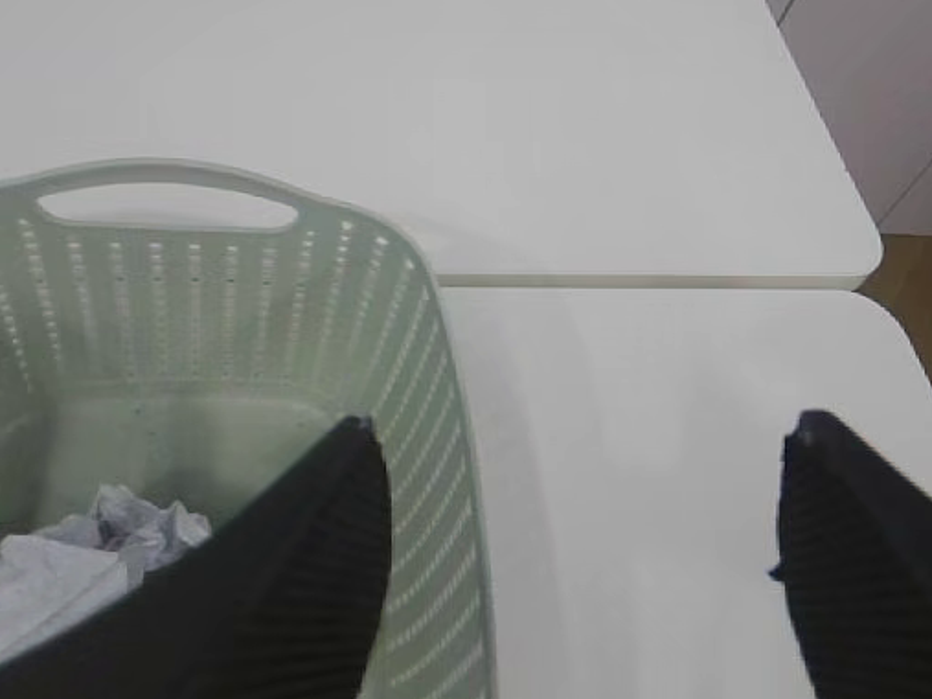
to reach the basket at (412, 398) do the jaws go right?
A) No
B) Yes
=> A)
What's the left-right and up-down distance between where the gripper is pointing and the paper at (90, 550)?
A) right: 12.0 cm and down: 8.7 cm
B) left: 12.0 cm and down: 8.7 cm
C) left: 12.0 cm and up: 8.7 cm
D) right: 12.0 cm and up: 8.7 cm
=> B)
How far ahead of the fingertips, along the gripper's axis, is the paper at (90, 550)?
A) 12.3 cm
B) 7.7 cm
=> B)
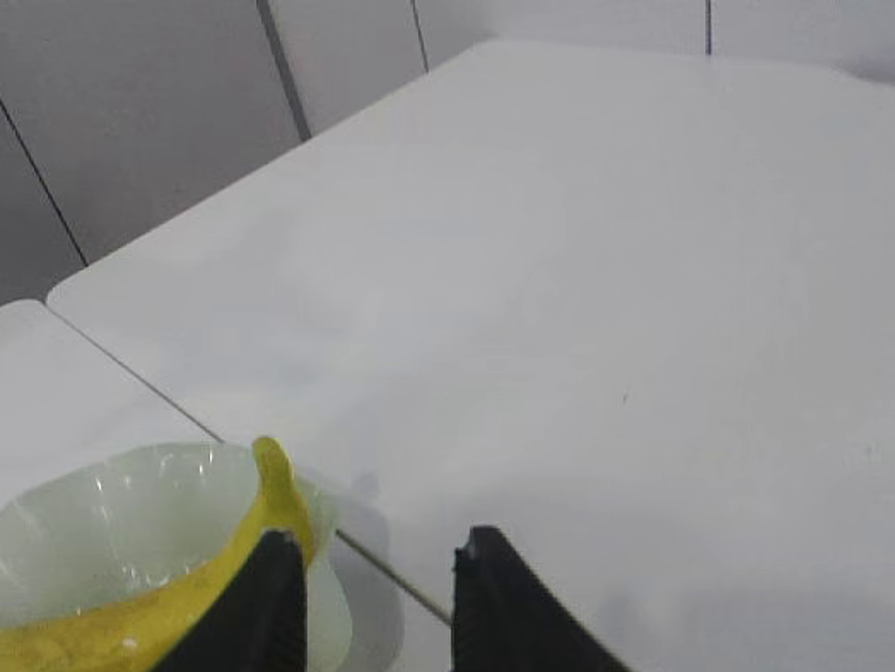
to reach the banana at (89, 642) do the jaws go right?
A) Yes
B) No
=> B)
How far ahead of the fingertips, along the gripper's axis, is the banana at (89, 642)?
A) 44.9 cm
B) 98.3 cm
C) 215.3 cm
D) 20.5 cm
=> D)
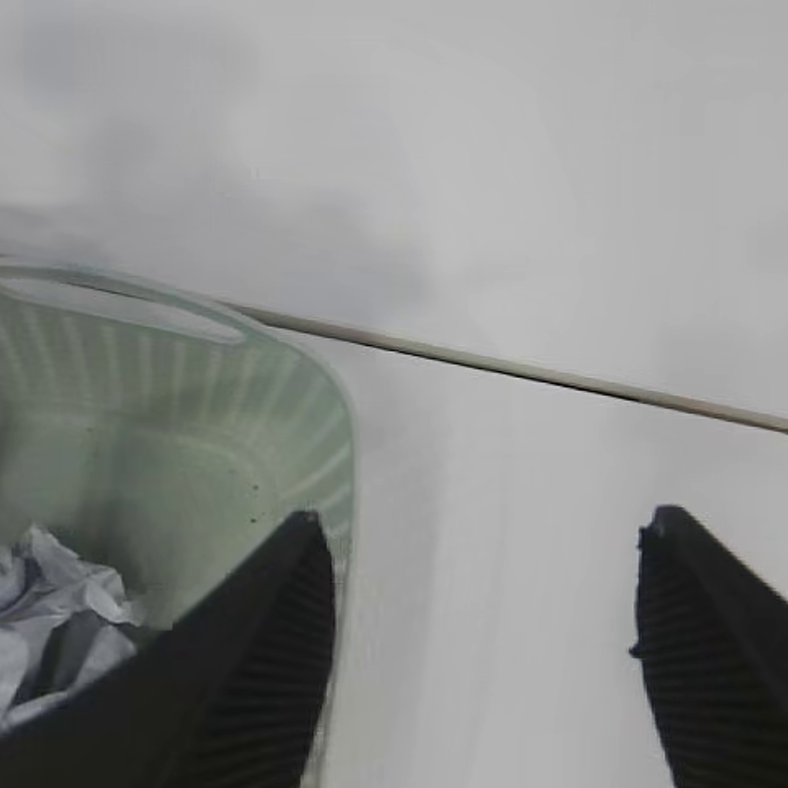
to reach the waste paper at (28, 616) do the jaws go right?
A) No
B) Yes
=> A)
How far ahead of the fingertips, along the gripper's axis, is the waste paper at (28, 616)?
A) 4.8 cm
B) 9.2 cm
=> B)
